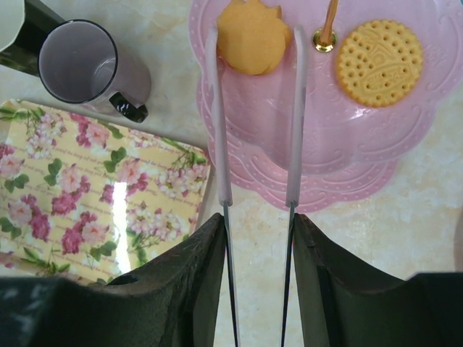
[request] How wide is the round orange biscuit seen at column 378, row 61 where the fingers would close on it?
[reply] about 47 mm
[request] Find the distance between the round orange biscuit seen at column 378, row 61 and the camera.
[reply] about 170 mm
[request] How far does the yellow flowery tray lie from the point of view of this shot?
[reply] about 404 mm
